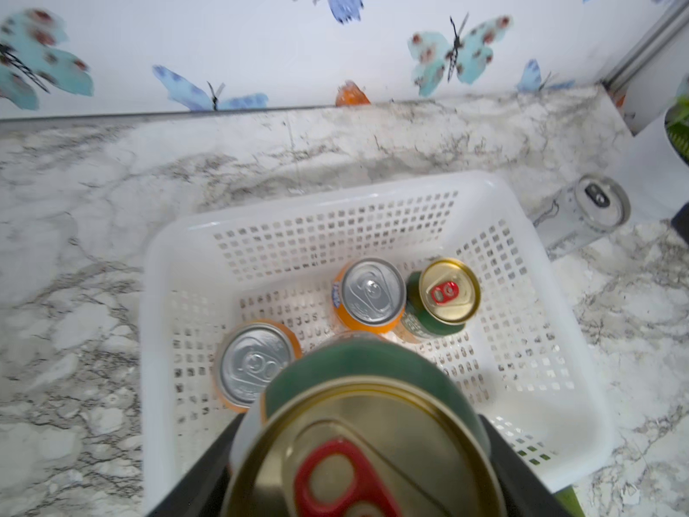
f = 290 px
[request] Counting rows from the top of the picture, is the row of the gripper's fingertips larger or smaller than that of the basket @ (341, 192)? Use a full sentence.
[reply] The row number is larger for the gripper's fingertips.
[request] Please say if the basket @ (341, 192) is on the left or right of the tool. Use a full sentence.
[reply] The side of the gripper that the basket @ (341, 192) is on is the left.
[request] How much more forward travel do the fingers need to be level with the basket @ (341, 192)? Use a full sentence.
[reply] Along the gripper's pointing direction, the basket @ (341, 192) lies ahead of the fingertips by 21cm.
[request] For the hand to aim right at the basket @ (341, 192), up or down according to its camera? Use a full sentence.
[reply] Aiming the end effector at the basket @ (341, 192) requires, in the camera image, a move up.
